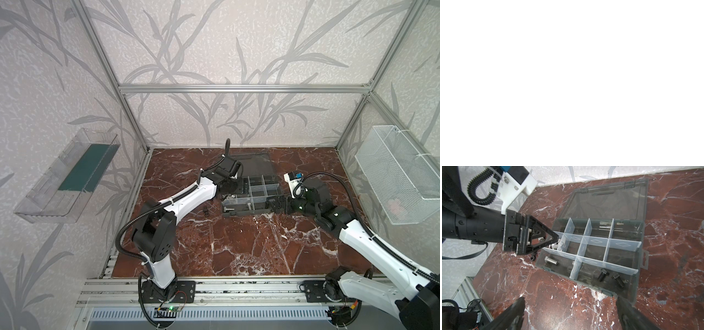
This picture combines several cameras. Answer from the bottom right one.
lateral move to align with the small black fastener at pixel <533, 257>: left: 6.1 inches
lateral move to align with the silver screw at pixel <551, 260>: left: 2.5 inches
TCP approach offset of the small black fastener at pixel <533, 257>: 11.2 inches
